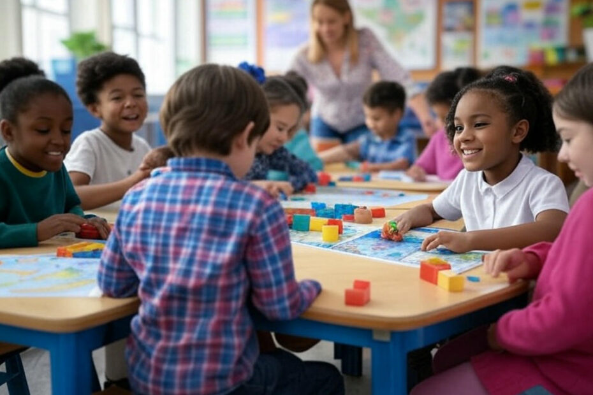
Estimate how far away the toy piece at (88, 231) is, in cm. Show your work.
Edges: (76, 235), (101, 237)
Actual span ≈ 6.7 cm
Apparent span = √((101 − 76)² + (237 − 235)²) = 25 px
Focal length ≈ 720 px
Distance from the camera = focal length × actual span ÷ apparent span = 720 × 6.7 ÷ 25 = 193.0 cm
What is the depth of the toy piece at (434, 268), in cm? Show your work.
Edges: (419, 269), (450, 269)
Actual span ≈ 6.0 cm
Apparent span = 450 − 419 = 31 px
Distance from the camera = focal length × actual span ÷ apparent span = 720 × 6.0 ÷ 31 = 139.4 cm
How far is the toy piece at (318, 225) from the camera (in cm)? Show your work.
Edges: (309, 222), (327, 222)
Actual span ≈ 4.9 cm
Apparent span = 327 − 309 = 18 px
Distance from the camera = focal length × actual span ÷ apparent span = 720 × 4.9 ÷ 18 = 196.0 cm
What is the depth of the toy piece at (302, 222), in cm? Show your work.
Edges: (292, 223), (310, 222)
Actual span ≈ 4.9 cm
Apparent span = √((310 − 292)² + (223 − 222)²) = 18 px
Distance from the camera = focal length × actual span ÷ apparent span = 720 × 4.9 ÷ 18 = 196.0 cm
